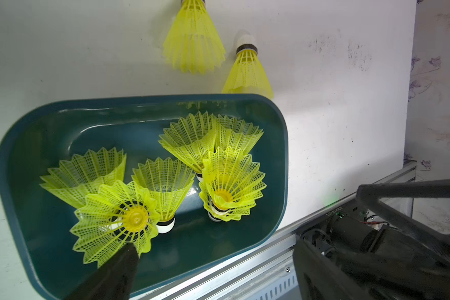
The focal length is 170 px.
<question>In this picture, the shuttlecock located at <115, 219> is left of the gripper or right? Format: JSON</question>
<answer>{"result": "left"}</answer>
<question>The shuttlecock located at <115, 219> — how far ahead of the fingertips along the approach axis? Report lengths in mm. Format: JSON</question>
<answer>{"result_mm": 60}</answer>
